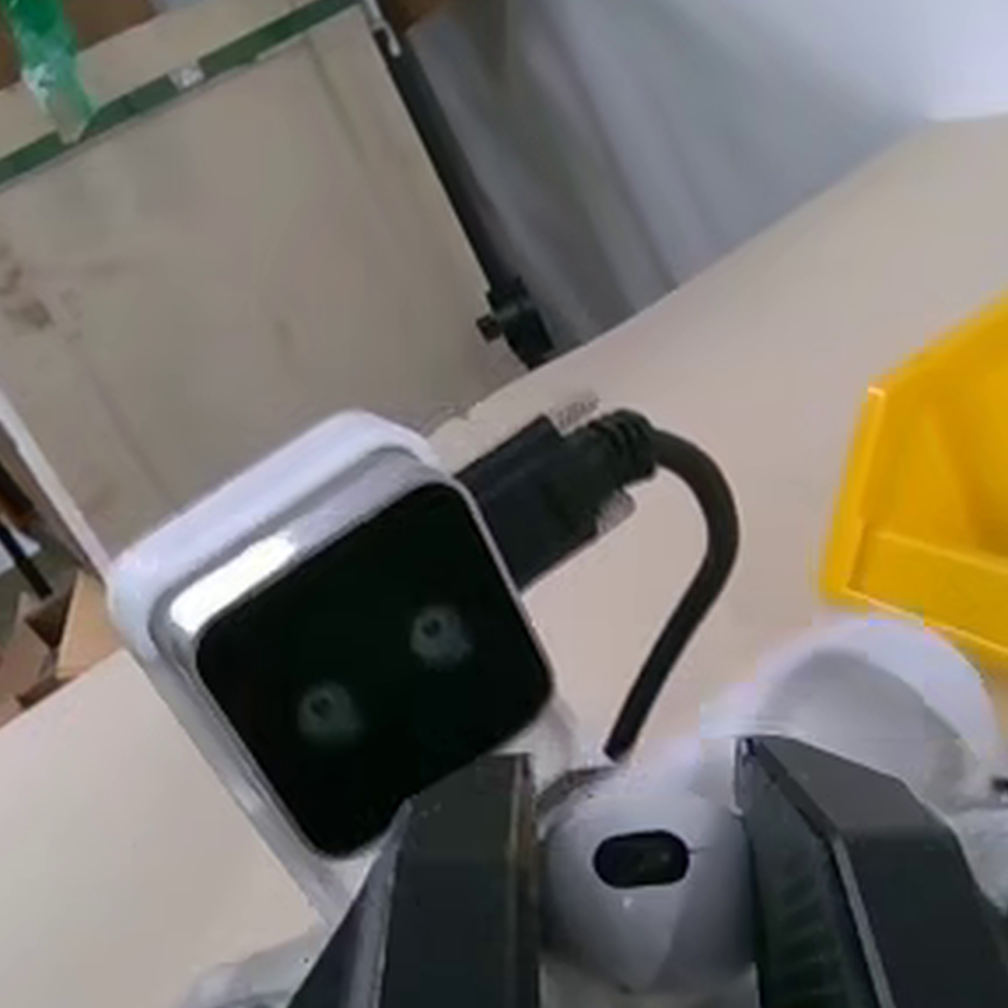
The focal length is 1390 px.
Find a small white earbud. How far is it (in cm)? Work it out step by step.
Location: (624, 859)
Edge pixels: (647, 775), (647, 992)
Apparent span = 992 − 775 = 217 px
Physical span ≈ 1.5 cm
Depth = focal length × physical span ÷ apparent span = 1390 × 1.5 ÷ 217 = 9.6 cm
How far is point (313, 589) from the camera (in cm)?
17.5
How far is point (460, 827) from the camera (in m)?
0.081
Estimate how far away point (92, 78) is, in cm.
116.4
